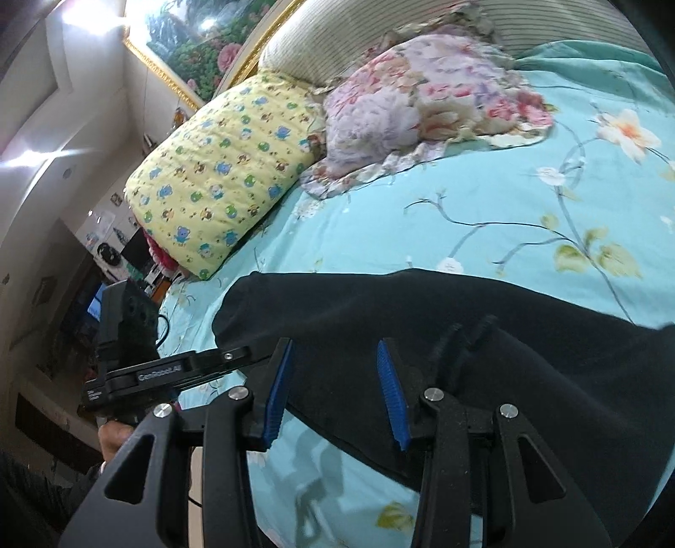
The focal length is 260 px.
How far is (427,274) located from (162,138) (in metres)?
2.38

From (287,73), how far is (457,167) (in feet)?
1.69

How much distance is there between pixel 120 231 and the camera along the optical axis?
2.01 m

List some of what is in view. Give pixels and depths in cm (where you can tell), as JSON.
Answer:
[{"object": "ruffled cuff", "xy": [464, 342], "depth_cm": 15.4}, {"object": "pink floral pillow", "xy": [422, 97], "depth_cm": 30.4}, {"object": "framed painting", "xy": [202, 30]}, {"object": "striped headboard", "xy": [376, 34]}, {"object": "yellow patterned pillow", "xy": [228, 168], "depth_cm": 48.3}]

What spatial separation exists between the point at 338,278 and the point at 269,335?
0.10 m

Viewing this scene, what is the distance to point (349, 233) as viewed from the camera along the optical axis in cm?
35.4

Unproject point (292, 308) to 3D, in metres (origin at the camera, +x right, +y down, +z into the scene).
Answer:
(-0.047, 0.033, 0.280)

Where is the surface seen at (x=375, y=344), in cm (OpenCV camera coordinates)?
(3.1, 5.2, 20.0)

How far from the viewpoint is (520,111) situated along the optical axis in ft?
0.78

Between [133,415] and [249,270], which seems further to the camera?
[249,270]

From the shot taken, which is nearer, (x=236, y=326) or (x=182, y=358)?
(x=182, y=358)

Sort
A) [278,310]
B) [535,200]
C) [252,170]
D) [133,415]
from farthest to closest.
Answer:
[252,170]
[278,310]
[535,200]
[133,415]

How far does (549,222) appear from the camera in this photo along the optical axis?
0.17 meters

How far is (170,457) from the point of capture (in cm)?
4.8

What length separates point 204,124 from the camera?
48.5cm

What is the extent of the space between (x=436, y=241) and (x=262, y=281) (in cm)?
22.1

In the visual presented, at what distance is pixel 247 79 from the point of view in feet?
1.79

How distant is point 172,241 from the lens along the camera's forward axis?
0.44 m
